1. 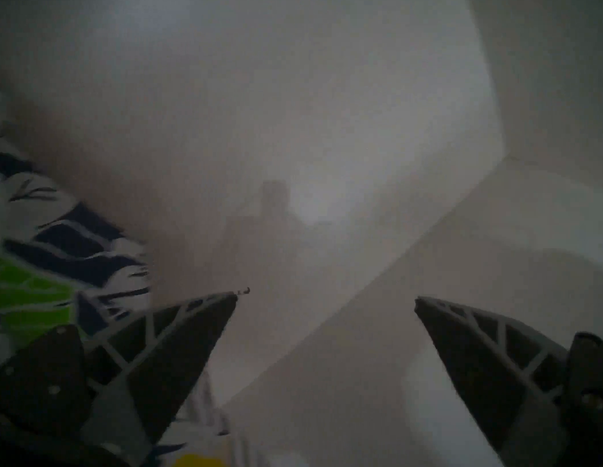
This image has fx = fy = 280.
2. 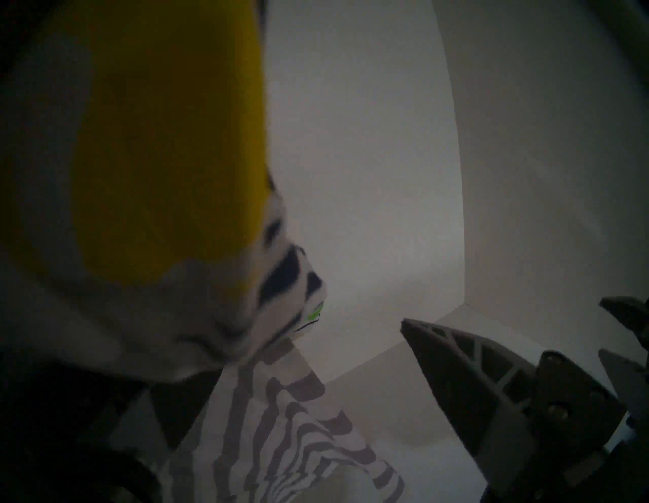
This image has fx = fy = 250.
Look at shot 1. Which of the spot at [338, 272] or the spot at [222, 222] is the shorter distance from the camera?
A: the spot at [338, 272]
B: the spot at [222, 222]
B: the spot at [222, 222]
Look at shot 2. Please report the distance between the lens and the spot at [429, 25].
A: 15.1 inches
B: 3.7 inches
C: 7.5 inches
A: 15.1 inches
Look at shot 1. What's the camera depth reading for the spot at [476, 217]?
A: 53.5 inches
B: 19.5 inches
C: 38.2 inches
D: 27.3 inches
B: 19.5 inches
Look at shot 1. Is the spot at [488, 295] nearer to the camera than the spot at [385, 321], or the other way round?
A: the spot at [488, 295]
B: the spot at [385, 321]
A: the spot at [488, 295]
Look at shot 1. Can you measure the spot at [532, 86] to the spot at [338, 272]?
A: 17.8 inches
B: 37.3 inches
A: 17.8 inches
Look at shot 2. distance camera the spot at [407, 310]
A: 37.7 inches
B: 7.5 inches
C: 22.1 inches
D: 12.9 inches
C: 22.1 inches
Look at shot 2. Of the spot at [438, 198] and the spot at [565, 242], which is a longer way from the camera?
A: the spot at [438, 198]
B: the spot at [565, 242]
A: the spot at [438, 198]
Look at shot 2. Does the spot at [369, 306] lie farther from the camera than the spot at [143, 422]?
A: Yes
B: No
A: Yes
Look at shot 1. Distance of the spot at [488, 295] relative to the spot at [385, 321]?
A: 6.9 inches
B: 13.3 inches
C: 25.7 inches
A: 6.9 inches
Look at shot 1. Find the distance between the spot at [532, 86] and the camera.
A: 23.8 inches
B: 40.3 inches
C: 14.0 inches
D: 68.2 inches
C: 14.0 inches
